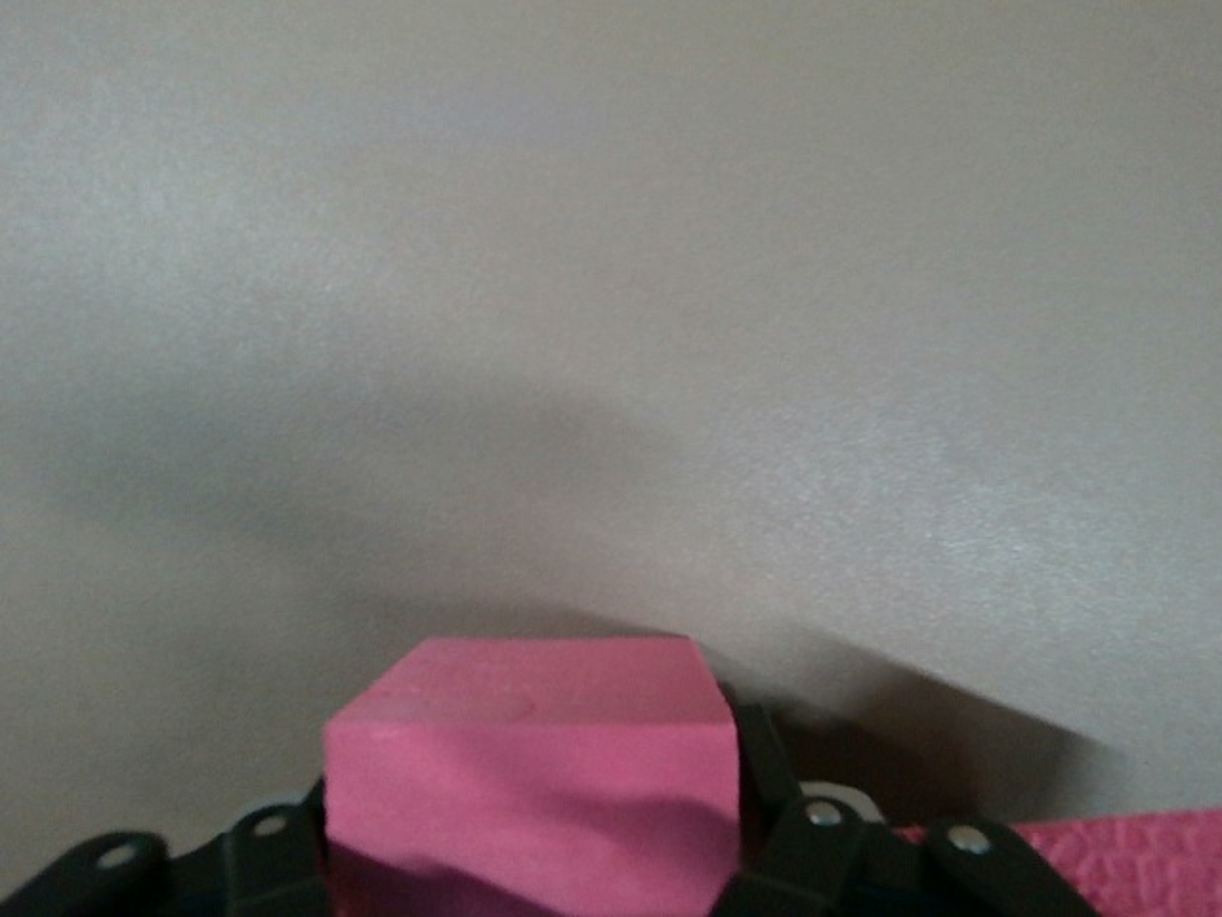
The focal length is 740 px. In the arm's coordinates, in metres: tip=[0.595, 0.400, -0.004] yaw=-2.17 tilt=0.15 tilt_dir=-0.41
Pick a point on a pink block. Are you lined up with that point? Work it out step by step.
Pink block: at (510, 778)
Spot straight below the gripper: (566, 730)
Error right in the picture ≈ -0.003 m
Error up in the picture ≈ 0.014 m, ignoring height (the point only appears below the landing spot because of the viewpoint)
Picture right, in the arm's axes = (cos(yaw), sin(yaw)) = (cos(-2.17), sin(-2.17)) = (-0.564, -0.826)
Picture up, in the arm's axes = (-sin(yaw), cos(yaw)) = (0.826, -0.564)
Move = error right * picture right + error up * picture up = -0.003 * (-0.564, -0.826) + 0.014 * (0.826, -0.564) = (0.013, -0.005) m
Target = tip + move = (0.595, 0.400) + (0.013, -0.005) = (0.608, 0.395) m
Length of the move = sqrt(0.013^2 + (-0.005)^2) = 0.014 m
Lined up (within 0.02 m)? 0.014 < 0.02, so yes
